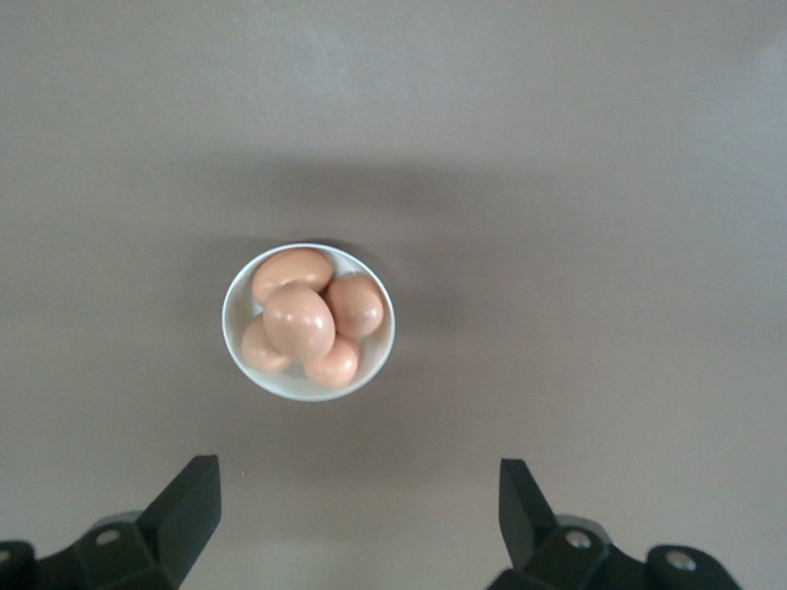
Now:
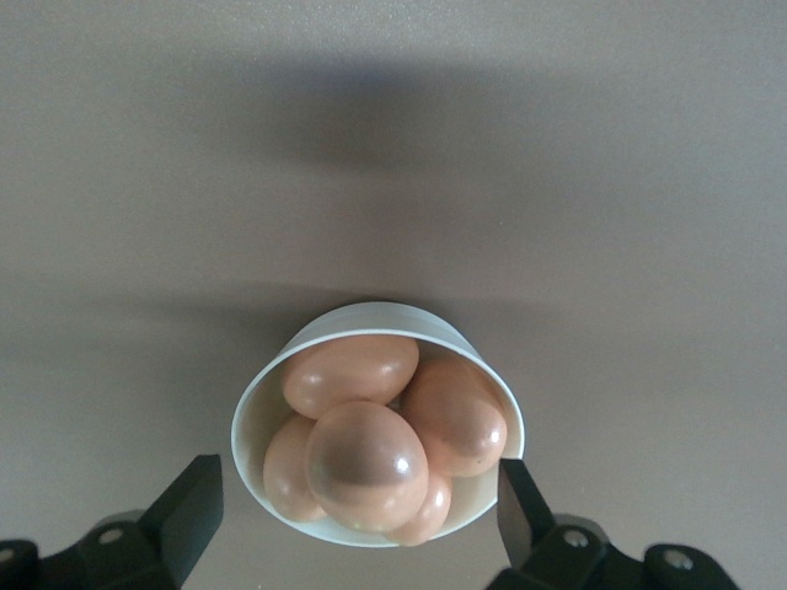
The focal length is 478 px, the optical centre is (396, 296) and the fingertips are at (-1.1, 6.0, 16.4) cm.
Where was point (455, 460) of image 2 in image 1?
[353, 326]
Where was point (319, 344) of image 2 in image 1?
[271, 259]
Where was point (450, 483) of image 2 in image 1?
[356, 349]
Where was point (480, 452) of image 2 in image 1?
[366, 320]
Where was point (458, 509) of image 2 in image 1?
[363, 370]
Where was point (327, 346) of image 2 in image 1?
[276, 259]
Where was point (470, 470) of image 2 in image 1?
[362, 332]
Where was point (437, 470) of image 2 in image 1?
[345, 338]
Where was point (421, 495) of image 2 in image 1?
[330, 340]
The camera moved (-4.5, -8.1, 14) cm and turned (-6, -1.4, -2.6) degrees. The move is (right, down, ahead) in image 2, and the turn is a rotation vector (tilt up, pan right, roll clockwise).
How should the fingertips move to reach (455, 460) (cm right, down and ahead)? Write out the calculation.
In image 1: (353, 326)
Lens distortion: small
Without the rotation = (353, 326) rotated by (6, 1.4, 2.6) degrees = (365, 274)
Shift in y = 274 - 460 = -186 px
Pixels from centre = 274 - 296 = -22 px
Depth = (focal length · move down - pixels from centre · move ahead) / shift = (478 · (-8.1) - (-22) · 14) / (-186) = (-3871.8 - (-308)) / (-186) = -3563.8 / (-186) = 19.2 cm
Right of the camera = (x - centre x) · depth / focal length = (455 - 396) · 19.2 / 478 = 2.4 cm
Down from the camera = (y - centre y) · depth / focal length = (460 - 296) · 19.2 / 478 = 6.6 cm
From the fingertips = (right, down, depth) - fingertips = (2.4, 6.6, 19.2) - (-1.1, 6.0, 16.4) = (3.5, 0.6, 2.8) cm
Between the fingers? no
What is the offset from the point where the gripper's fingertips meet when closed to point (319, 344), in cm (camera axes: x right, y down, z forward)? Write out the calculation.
In image 1: (271, 259)
Lens distortion: small
Without the rotation = (271, 259) rotated by (6, 1.4, 2.6) degrees = (285, 203)
Shift in y = 203 - 344 = -141 px
Pixels from centre = 203 - 296 = -93 px
Depth = (focal length · move down - pixels from centre · move ahead) / shift = (478 · (-8.1) - (-93) · 14) / (-141) = (-3871.8 - (-1302)) / (-141) = -2569.8 / (-141) = 18.2 cm
Right of the camera = (x - centre x) · depth / focal length = (319 - 396) · 18.2 / 478 = -2.9 cm
Down from the camera = (y - centre y) · depth / focal length = (344 - 296) · 18.2 / 478 = 1.8 cm
From the fingertips = (right, down, depth) - fingertips = (-2.9, 1.8, 18.2) - (-1.1, 6.0, 16.4) = (-1.8, -4.2, 1.8) cm
Between the fingers? no
